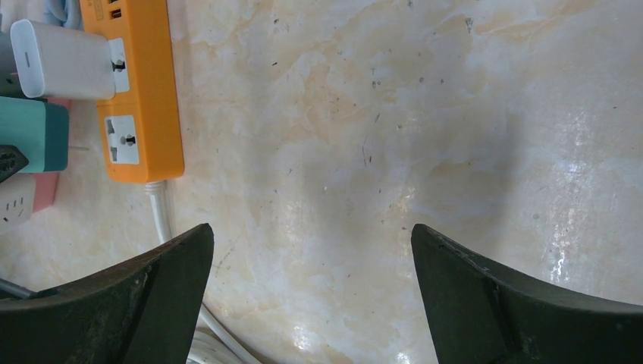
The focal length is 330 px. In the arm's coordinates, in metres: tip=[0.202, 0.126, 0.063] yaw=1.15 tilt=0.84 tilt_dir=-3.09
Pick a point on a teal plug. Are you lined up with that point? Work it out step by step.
Teal plug: pixel (34, 120)
Spot straight below the gripper: (354, 207)
Offset right in the image ≈ -0.160 m
Offset up in the image ≈ 0.049 m
Image right, in the arm's axes = (cos(yaw), sin(yaw)) = (cos(1.15), sin(1.15)) = (0.408, 0.913)
Image up, in the arm's axes = (-sin(yaw), cos(yaw)) = (-0.913, 0.408)
Move = offset right * image right + offset up * image up = -0.160 * (0.408, 0.913) + 0.049 * (-0.913, 0.408) = (-0.110, -0.126) m
Goal = tip + move = (0.202, 0.126) + (-0.110, -0.126) = (0.092, 0.000) m
Distance to move = sqrt((-0.110)^2 + (-0.126)^2) = 0.167 m
Lined up (within 0.02 m)? 0.167 >= 0.02, so no
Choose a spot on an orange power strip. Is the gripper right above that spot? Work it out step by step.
Orange power strip: pixel (139, 114)
Spot straight below the gripper: (354, 207)
Offset right in the image ≈ -0.141 m
Offset up in the image ≈ 0.055 m
Image right, in the arm's axes = (cos(yaw), sin(yaw)) = (cos(1.15), sin(1.15)) = (0.408, 0.913)
Image up, in the arm's axes = (-sin(yaw), cos(yaw)) = (-0.913, 0.408)
Move = offset right * image right + offset up * image up = -0.141 * (0.408, 0.913) + 0.055 * (-0.913, 0.408) = (-0.108, -0.106) m
Goal = tip + move = (0.202, 0.126) + (-0.108, -0.106) = (0.094, 0.020) m
Distance to move = sqrt((-0.108)^2 + (-0.106)^2) = 0.151 m
Lined up (within 0.02 m)? 0.151 >= 0.02, so no
